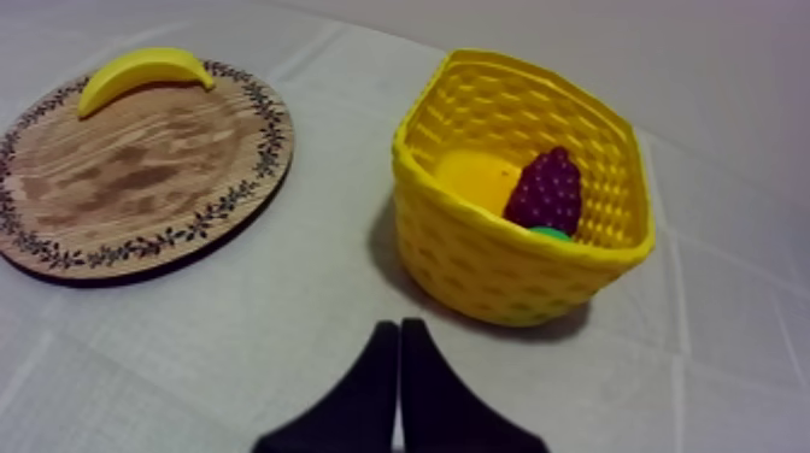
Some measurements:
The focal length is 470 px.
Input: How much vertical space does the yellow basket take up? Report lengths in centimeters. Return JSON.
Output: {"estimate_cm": 10.6}
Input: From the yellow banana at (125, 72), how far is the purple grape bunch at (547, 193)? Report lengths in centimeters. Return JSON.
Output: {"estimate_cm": 42.4}
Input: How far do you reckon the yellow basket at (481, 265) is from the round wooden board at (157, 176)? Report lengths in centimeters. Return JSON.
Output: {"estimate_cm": 27.4}
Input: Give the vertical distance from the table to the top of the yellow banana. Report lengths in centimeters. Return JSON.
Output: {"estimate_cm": 3.8}
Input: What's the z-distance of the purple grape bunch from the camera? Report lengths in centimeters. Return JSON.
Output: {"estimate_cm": 37.4}
